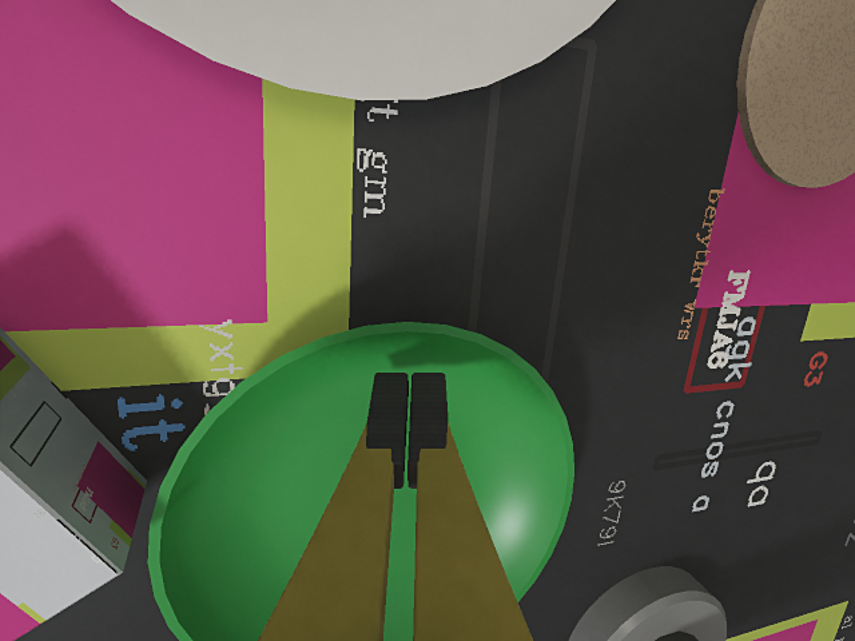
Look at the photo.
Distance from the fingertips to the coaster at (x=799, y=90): 8 inches.
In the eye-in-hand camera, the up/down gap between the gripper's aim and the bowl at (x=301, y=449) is 1 inch down.
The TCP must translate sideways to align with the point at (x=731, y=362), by 6 inches to the right.
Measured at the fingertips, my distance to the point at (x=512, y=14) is 4 inches.
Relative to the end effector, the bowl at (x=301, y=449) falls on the left.
